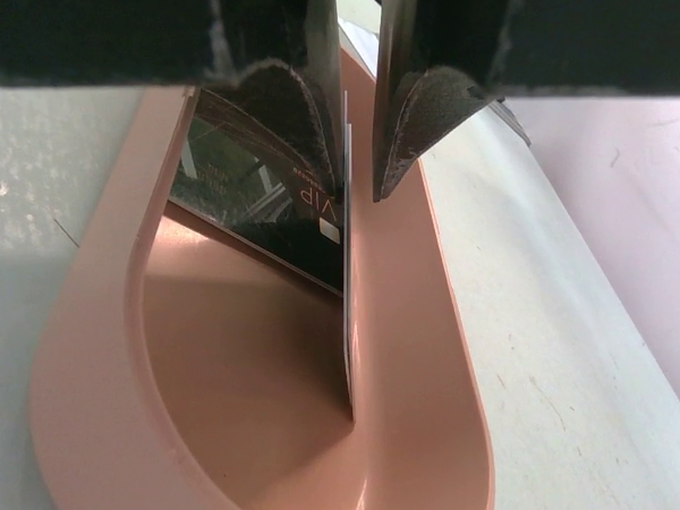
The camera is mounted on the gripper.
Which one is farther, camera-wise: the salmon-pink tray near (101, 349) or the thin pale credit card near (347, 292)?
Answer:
thin pale credit card
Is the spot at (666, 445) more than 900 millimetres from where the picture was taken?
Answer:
no
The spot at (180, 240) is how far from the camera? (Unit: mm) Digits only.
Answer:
138
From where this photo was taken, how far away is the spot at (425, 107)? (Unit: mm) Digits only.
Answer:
78
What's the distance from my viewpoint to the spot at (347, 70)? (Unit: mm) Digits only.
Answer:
211
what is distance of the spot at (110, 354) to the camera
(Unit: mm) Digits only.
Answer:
70
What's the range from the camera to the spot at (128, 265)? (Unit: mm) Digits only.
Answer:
74
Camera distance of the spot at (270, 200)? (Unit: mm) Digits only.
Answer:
174
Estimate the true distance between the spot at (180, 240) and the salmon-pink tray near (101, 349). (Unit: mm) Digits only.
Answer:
69
